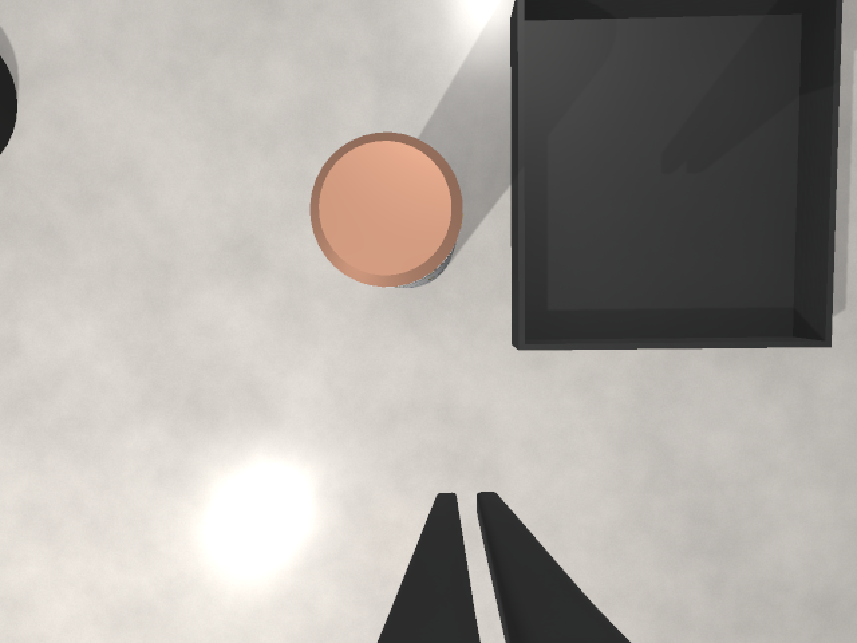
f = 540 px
Which way is the can from the gripper, left or right?
=> left
How far is it from the fingertips to the tray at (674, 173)?
=> 24.2 cm
left/right distance from the fingertips to the spot at (777, 73)
=> right 18.5 cm
